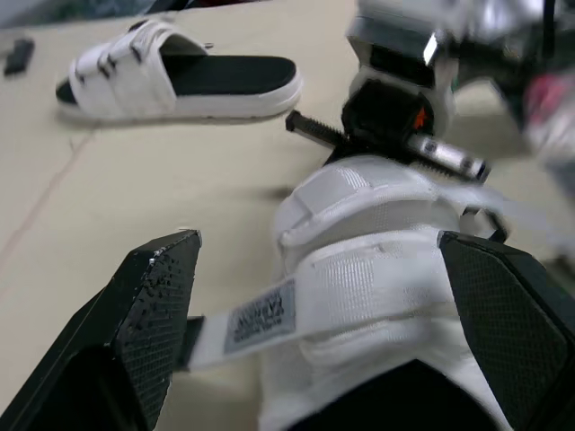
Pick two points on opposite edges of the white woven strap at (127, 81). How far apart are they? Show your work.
True size ≈ 13.3 cm
Endpoints: (78, 105), (201, 46)
Size in the image = √((201 - 78)² + (105 - 46)²) = 136 px
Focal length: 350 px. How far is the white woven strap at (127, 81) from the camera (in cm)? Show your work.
Distance from the camera = focal length × true size / size in the image = 350 × 13.3 / 136 = 34.2 cm
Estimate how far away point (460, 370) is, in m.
0.099
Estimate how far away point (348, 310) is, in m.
0.104
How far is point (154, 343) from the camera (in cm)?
6.8
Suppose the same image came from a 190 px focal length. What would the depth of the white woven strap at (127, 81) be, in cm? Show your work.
Distance from the camera = focal length × true size / size in the image = 190 × 13.3 / 136 = 18.6 cm
